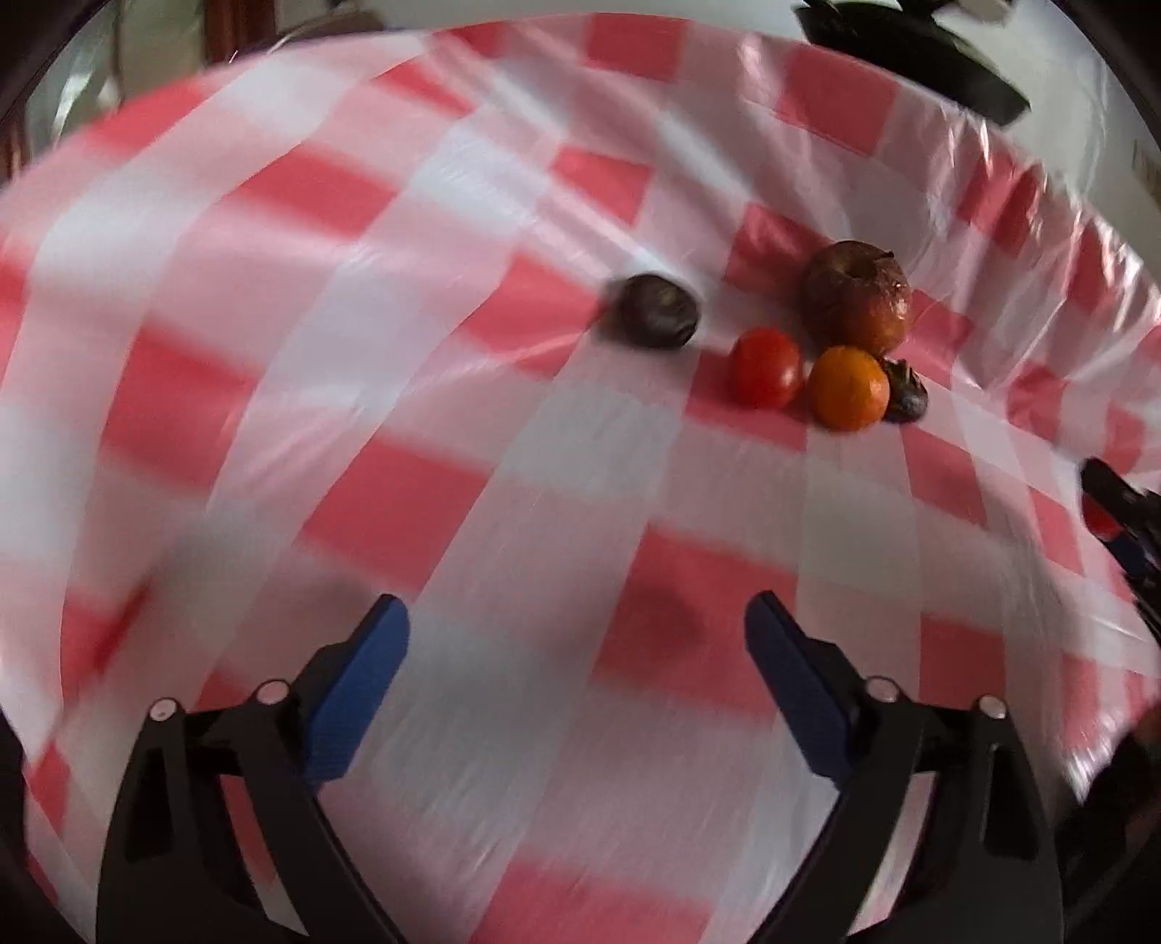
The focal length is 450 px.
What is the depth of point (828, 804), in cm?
8.8
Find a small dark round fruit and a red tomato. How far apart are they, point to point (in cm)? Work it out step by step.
Small dark round fruit: at (659, 313), depth ≈ 19.3 cm
Red tomato: at (763, 359), depth ≈ 16.9 cm
Difference across the image ≈ 4.7 cm
Depth difference = 19.3 - 16.9 = 2.4 cm
Distance = √(difference across the image² + depth difference²) = √(4.7² + 2.4²) = 5.3 cm
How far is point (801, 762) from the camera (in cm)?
9.8
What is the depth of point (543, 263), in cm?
18.4
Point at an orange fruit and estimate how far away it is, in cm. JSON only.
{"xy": [848, 388], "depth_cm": 16.2}
